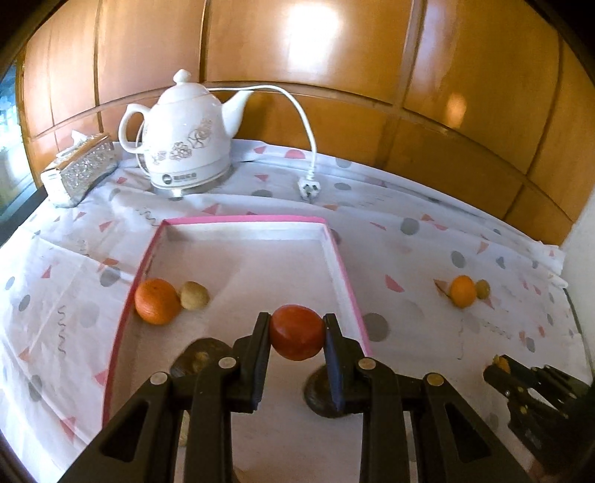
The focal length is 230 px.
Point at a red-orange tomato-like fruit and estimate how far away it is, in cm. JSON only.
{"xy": [296, 337], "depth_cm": 10.1}
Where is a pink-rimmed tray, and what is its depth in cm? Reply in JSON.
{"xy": [245, 221], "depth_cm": 23.8}
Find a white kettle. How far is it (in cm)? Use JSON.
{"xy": [186, 137], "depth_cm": 25.2}
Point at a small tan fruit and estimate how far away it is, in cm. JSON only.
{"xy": [193, 295], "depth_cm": 16.8}
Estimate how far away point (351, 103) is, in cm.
33.3
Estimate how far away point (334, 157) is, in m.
0.384
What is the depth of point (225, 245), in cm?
23.9
